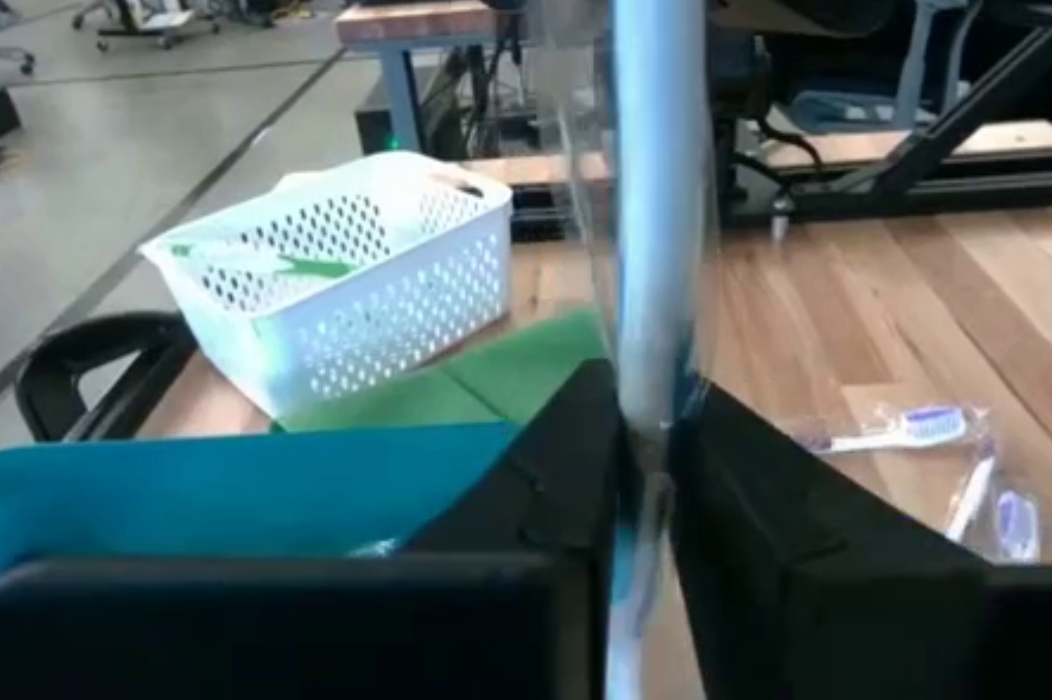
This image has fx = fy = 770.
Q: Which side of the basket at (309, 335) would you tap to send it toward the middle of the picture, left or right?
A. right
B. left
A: B
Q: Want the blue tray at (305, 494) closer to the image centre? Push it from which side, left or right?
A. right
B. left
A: B
